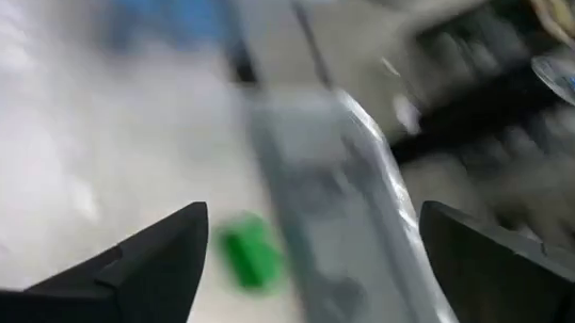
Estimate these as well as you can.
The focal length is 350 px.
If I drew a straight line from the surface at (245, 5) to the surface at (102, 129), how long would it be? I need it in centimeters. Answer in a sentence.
I'd say 16.0cm.
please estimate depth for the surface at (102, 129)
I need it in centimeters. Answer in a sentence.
I'd say 27.9cm.
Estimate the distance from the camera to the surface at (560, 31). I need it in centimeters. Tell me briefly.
Depth: 218.7cm.
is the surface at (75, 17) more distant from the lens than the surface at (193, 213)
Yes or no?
yes
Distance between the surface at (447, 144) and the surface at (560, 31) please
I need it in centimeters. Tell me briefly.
Around 174.8cm, point to point.
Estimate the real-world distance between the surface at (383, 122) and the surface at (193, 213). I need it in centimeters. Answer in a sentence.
It comes to 215.1cm.
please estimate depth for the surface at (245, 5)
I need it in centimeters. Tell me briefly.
29.9cm, roughly.
